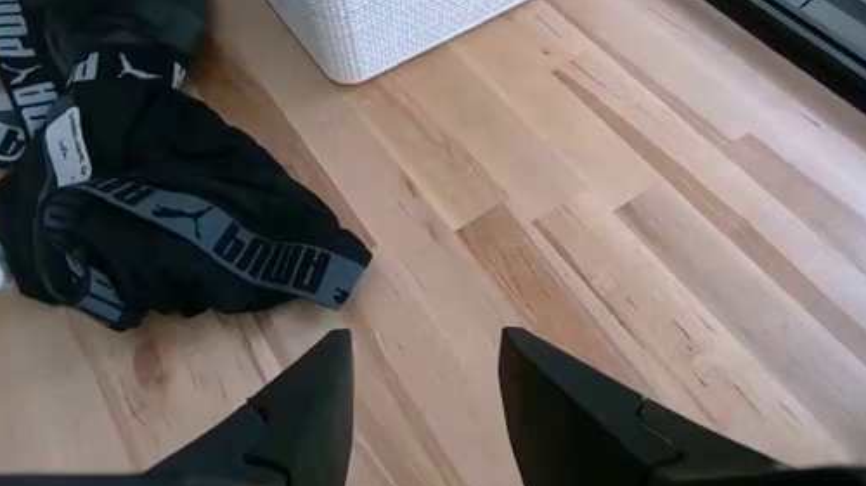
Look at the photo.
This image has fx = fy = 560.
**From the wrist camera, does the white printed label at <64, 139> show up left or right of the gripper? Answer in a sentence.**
In this image, the white printed label at <64, 139> sits on the gripper's left.

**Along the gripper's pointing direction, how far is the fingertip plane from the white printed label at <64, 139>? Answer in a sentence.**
Moving straight along its axis, the tool tip reaches the level of the white printed label at <64, 139> after 10.2 in.

